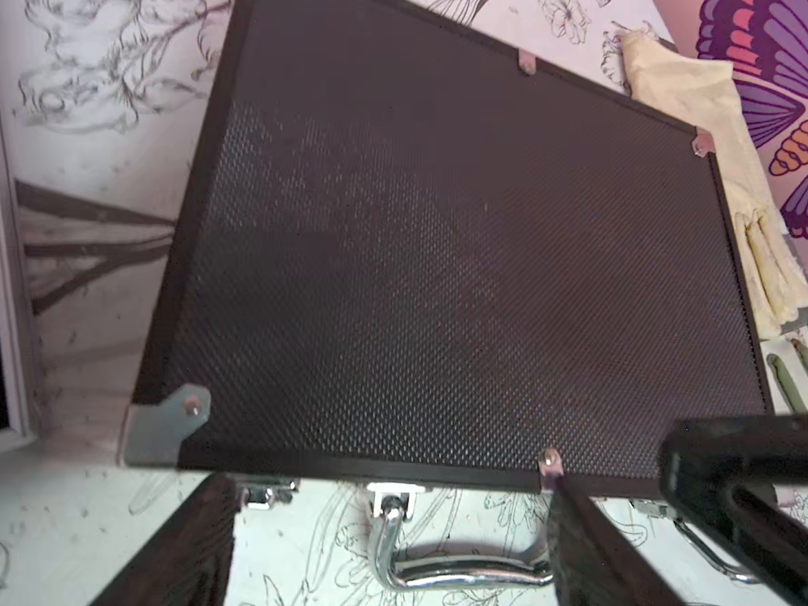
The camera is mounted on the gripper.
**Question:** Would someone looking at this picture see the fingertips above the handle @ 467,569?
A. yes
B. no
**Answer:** A.

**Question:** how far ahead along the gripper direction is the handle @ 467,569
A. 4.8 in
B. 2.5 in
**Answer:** B.

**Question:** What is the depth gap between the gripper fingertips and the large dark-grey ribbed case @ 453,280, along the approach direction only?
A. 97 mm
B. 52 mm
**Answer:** A.

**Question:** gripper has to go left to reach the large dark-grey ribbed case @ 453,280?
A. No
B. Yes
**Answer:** A.

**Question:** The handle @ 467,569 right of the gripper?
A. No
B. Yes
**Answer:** B.

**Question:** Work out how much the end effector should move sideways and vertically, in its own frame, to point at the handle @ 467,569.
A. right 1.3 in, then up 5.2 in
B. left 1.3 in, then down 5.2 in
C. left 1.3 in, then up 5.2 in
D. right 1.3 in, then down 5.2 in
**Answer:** D.

